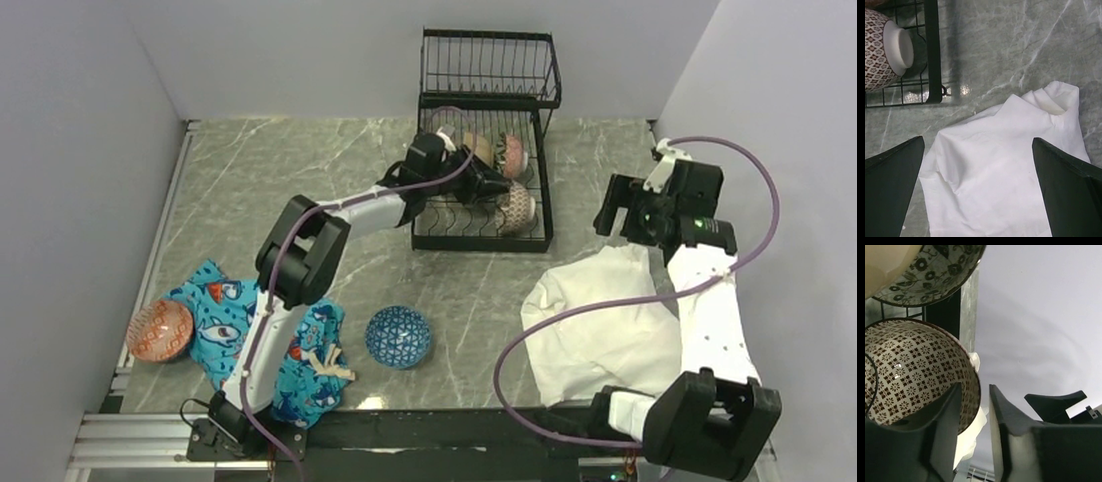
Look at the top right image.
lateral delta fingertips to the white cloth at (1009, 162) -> The horizontal offset in the image from the tool tip to the white cloth at (1009, 162) is 45 millimeters right.
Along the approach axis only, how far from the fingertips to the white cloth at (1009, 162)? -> Only counting the approach direction, the white cloth at (1009, 162) is forward of the fingertip plane by 61 millimeters.
